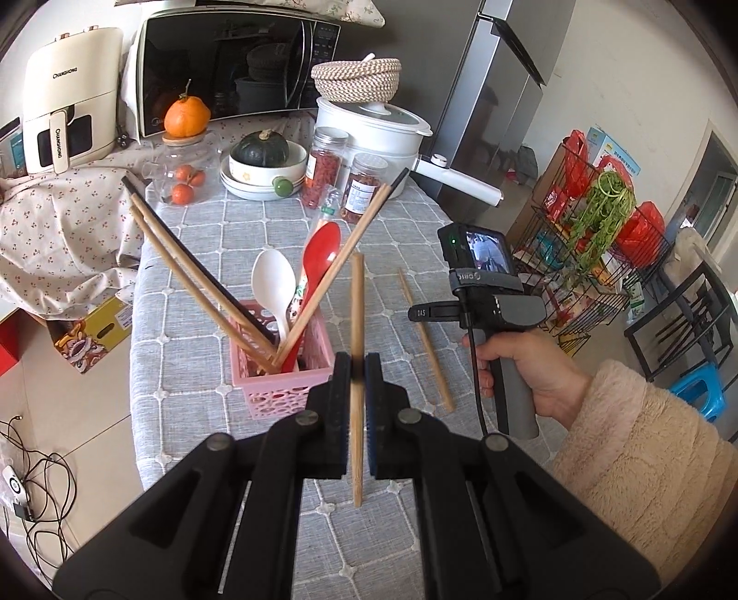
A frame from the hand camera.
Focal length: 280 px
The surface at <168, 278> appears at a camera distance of 12.7 in.
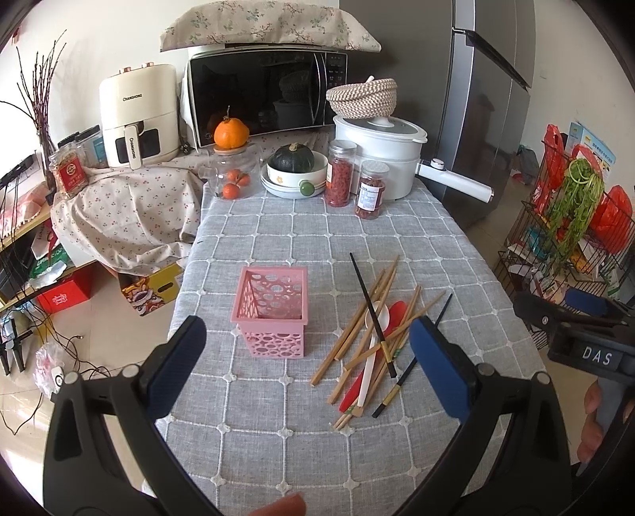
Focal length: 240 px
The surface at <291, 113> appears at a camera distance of 24.0 in.
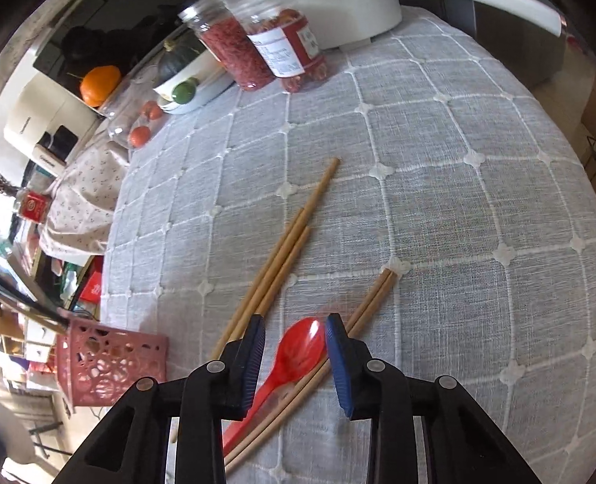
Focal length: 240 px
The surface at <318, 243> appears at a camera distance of 6.2 in.
